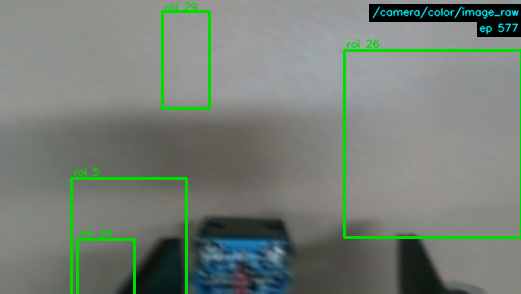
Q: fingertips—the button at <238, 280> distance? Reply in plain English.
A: It measures 2.5 centimetres.
